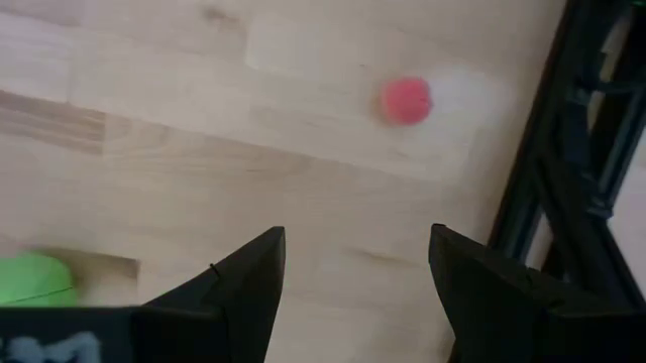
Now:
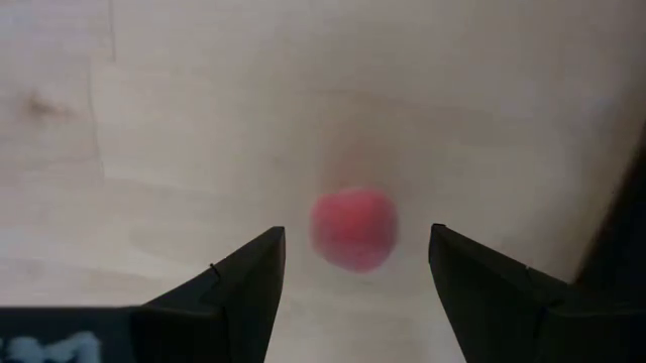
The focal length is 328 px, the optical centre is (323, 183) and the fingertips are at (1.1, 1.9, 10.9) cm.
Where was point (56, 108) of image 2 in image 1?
[226, 15]
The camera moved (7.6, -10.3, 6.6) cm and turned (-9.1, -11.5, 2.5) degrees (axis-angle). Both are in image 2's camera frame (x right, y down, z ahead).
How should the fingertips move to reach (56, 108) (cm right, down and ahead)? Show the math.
In image 1: (226, 15)
Lens distortion: small
With the camera's turn undone = (226, 15) rotated by (9.1, 11.5, -2.5) degrees = (280, -45)
Shift in x = 280 - 56 = 224 px
Pixels from centre = 280 - 323 = -43 px
Depth = (focal length * move right - pixels from centre * move ahead) / shift = (328 * 7.6 - (-43) * 6.6) / 224 = (2492.8 - (-283.8)) / 224 = 2776.6 / 224 = 12.4 cm
Right of the camera ≈ -10.3 cm
Down from the camera ≈ -2.9 cm
From the fingertips = (right, down, depth) - fingertips = (-10.3, -2.9, 12.4) - (1.1, 1.9, 10.9) = (-11.4, -4.8, 1.5) cm
Is that point where the fingertips would close? no
